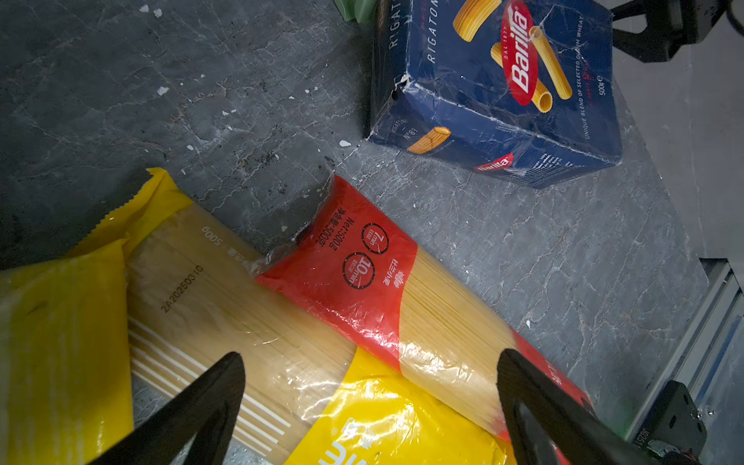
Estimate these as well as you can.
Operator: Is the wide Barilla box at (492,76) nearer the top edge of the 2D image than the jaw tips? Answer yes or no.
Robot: yes
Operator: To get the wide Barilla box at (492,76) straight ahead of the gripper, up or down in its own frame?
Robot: up
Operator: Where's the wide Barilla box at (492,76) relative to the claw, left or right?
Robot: right
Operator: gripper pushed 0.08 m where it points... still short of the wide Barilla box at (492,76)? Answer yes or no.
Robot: yes
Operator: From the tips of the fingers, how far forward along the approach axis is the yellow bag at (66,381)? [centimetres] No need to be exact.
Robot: approx. 1 cm
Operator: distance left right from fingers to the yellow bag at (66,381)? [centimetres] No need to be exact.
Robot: left: 13 cm
